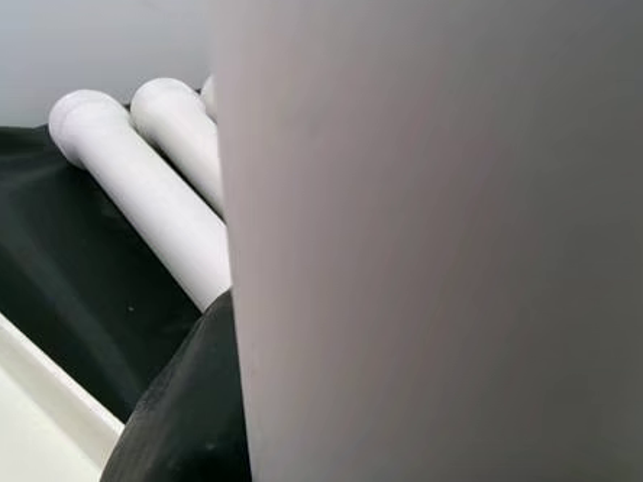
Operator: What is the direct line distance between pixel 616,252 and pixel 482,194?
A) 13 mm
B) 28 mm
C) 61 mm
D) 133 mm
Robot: A)
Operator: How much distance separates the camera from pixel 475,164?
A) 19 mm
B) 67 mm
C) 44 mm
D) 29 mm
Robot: C)
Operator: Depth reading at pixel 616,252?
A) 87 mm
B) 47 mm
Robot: B)
